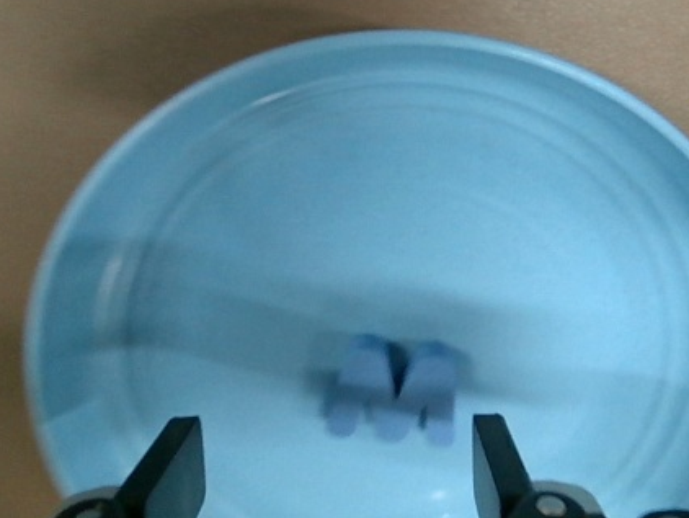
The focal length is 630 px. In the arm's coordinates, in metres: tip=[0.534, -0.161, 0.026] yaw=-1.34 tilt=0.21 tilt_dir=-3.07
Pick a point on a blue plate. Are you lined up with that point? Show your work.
Blue plate: pixel (621, 236)
Going straight down, the gripper lands at: (342, 397)
Error right in the picture ≈ 0.075 m
Error up in the picture ≈ 0.047 m
Picture right, in the arm's axes = (cos(yaw), sin(yaw)) = (cos(-1.34), sin(-1.34)) = (0.229, -0.973)
Picture up, in the arm's axes = (-sin(yaw), cos(yaw)) = (0.973, 0.229)
Move = error right × picture right + error up × picture up = 0.075 × (0.229, -0.973) + 0.047 × (0.973, 0.229) = (0.063, -0.062) m
New position = tip + move = (0.534, -0.161) + (0.063, -0.062) = (0.597, -0.223) m
Length of the move = √(0.063² + (-0.062)²) = 0.088 m
Lined up (within 0.02 m)? 0.088 ≥ 0.02, so no
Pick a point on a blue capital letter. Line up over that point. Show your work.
Blue capital letter: pixel (387, 389)
Going straight down, the gripper lands at: (342, 397)
Error right in the picture ≈ 0.013 m
Error up in the picture ≈ 0.002 m
Picture right, in the arm's axes = (cos(yaw), sin(yaw)) = (cos(-1.34), sin(-1.34)) = (0.229, -0.973)
Picture up, in the arm's axes = (-sin(yaw), cos(yaw)) = (0.973, 0.229)
Move = error right × picture right + error up × picture up = 0.013 × (0.229, -0.973) + 0.002 × (0.973, 0.229) = (0.005, -0.012) m
New position = tip + move = (0.534, -0.161) + (0.005, -0.012) = (0.539, -0.173) m
Length of the move = √(0.005² + (-0.012)²) = 0.013 m
Already lined up (within 0.02 m)? 0.013 < 0.02, so yes
